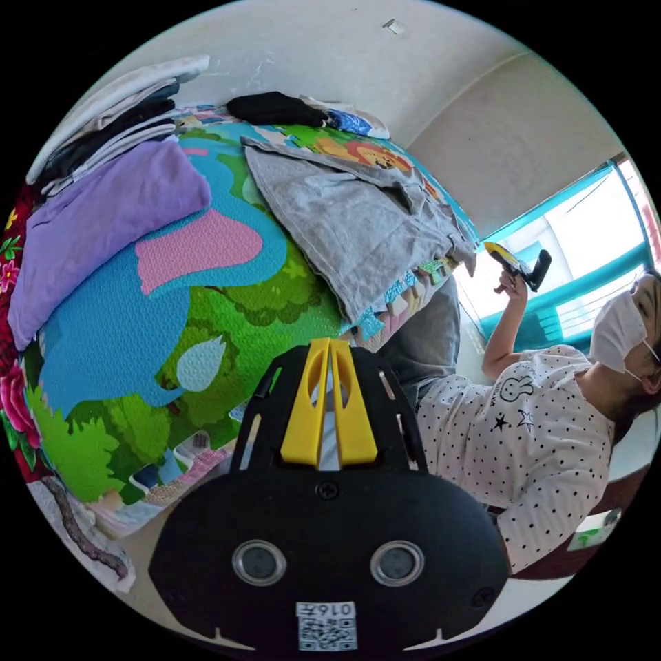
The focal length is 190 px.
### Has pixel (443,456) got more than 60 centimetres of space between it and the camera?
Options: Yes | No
No

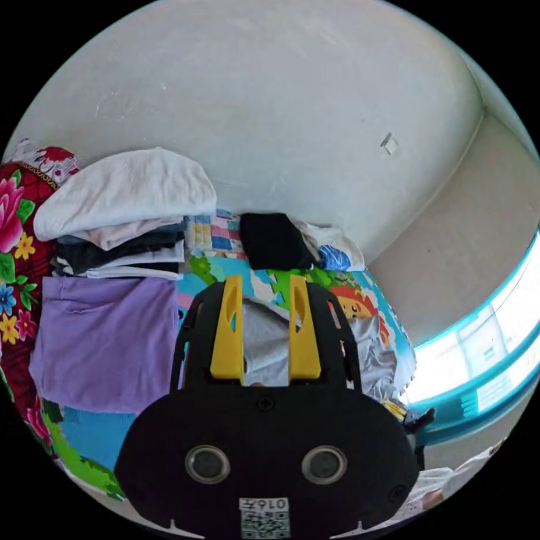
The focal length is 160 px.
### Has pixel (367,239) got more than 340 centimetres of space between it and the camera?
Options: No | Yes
No

